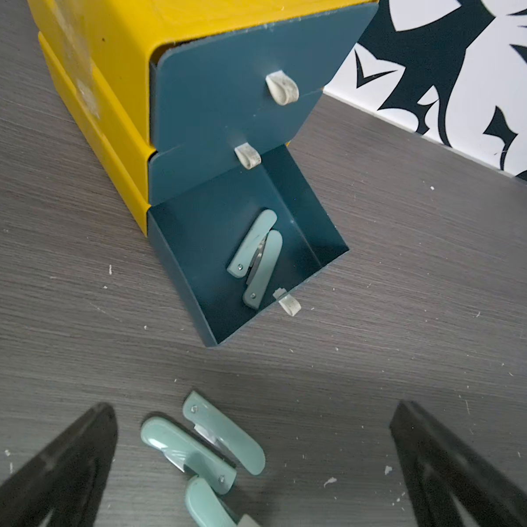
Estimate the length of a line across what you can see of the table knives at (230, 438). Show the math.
True size ≈ 10.0 cm
Edges: (184, 401), (264, 467)
Apparent size = sqrt((264 - 184)^2 + (467 - 401)^2) = 104 px
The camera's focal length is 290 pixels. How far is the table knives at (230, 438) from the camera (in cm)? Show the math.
Depth = focal length * true size / apparent size = 290 * 10.0 / 104 = 27.9 cm
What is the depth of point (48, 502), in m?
0.067
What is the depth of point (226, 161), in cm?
27.8
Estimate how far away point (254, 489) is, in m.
0.285
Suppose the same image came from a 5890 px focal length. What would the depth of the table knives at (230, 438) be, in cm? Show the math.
Depth = focal length * true size / apparent size = 5890 * 10.0 / 104 = 566.3 cm
